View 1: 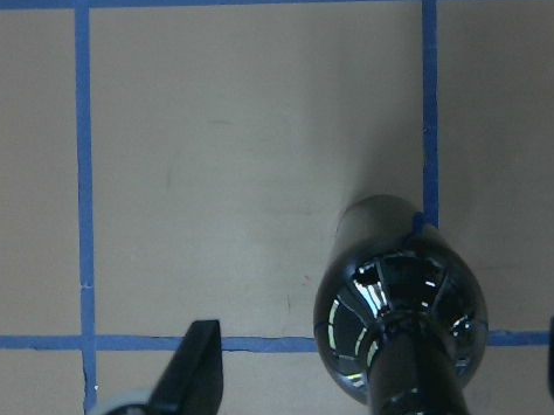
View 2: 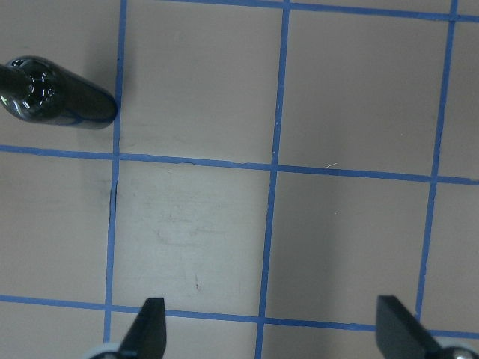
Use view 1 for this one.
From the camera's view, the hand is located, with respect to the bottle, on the left.
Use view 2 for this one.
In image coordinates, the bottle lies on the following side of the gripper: left.
